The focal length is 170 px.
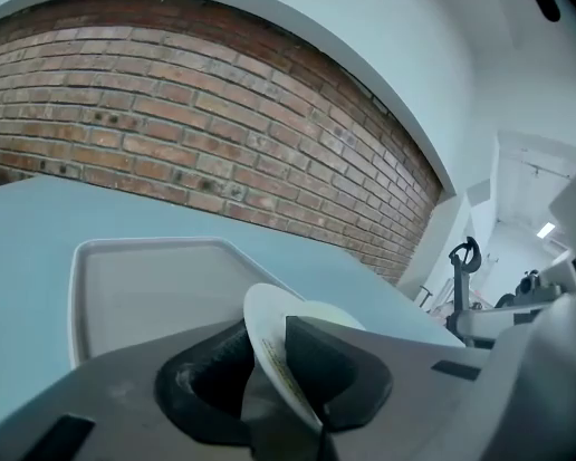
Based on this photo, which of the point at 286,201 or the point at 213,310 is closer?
the point at 213,310

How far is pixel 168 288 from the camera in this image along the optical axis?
14.2cm

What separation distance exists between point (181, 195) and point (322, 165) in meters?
0.507

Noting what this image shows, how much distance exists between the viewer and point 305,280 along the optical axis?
1.052 ft

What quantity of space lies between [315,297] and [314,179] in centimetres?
47.2

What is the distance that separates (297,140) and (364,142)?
32.7 cm

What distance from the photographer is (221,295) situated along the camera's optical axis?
16.9 cm

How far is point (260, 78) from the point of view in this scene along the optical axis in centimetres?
42.6

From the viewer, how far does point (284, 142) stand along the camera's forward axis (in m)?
0.534

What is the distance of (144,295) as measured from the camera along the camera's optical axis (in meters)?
0.119

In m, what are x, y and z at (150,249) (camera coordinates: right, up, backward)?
(-0.186, -0.025, -0.184)

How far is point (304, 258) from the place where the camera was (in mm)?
444

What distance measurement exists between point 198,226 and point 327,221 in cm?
52.4

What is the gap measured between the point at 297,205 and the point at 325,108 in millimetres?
382

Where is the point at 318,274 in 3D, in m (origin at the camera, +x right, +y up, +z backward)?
(0.071, -0.100, -0.380)

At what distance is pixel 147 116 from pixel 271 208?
49.5cm

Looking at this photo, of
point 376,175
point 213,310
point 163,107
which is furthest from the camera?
point 376,175

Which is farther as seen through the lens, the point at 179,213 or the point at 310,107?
the point at 310,107

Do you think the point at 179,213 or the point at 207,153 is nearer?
the point at 179,213

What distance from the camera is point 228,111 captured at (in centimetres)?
42.8

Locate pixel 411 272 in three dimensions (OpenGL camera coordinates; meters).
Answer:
(0.997, -0.332, -1.198)

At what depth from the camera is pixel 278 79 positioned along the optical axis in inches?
17.62

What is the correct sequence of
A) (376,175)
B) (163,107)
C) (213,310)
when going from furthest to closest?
(376,175) > (163,107) > (213,310)
